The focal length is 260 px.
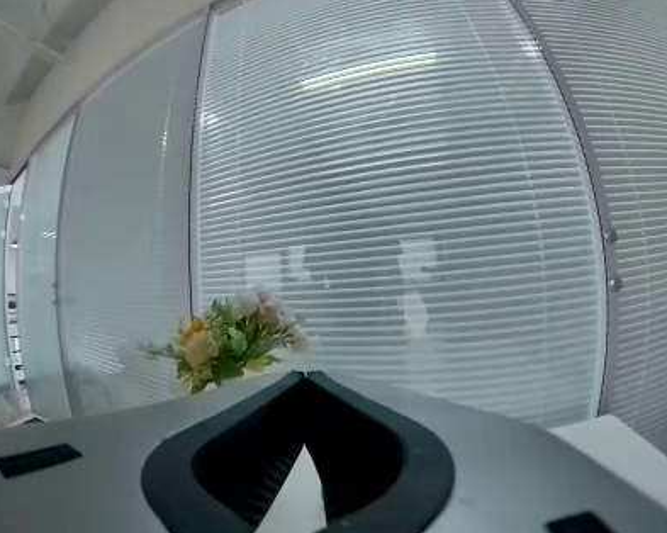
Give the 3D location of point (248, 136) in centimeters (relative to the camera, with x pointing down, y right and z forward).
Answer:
(-37.6, -24.5, 66.2)

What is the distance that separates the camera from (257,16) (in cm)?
66.5

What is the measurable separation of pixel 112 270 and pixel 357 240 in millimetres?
961

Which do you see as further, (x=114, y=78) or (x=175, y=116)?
(x=114, y=78)

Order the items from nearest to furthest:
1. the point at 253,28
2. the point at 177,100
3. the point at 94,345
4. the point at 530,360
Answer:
1. the point at 530,360
2. the point at 253,28
3. the point at 177,100
4. the point at 94,345

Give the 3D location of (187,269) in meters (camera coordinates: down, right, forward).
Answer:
(0.014, -0.442, 0.710)

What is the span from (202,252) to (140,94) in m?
0.862

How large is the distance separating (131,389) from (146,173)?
2.753 ft

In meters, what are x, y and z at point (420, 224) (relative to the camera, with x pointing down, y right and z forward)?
(-0.090, 0.192, 0.549)

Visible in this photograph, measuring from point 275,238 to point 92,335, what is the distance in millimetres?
1041

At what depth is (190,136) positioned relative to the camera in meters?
0.719

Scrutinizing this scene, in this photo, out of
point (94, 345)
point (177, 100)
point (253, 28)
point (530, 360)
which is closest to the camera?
point (530, 360)

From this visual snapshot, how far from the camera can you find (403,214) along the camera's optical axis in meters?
0.558

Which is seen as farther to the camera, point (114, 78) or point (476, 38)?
point (114, 78)

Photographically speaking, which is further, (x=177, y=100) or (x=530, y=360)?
(x=177, y=100)

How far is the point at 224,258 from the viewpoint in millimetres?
676

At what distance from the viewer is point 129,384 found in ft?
2.609

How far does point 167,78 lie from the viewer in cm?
76.4

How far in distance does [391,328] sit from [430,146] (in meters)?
0.424

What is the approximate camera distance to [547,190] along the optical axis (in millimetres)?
474

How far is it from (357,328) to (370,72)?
65.7 cm

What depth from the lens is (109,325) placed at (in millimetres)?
828

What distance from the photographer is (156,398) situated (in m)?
0.740
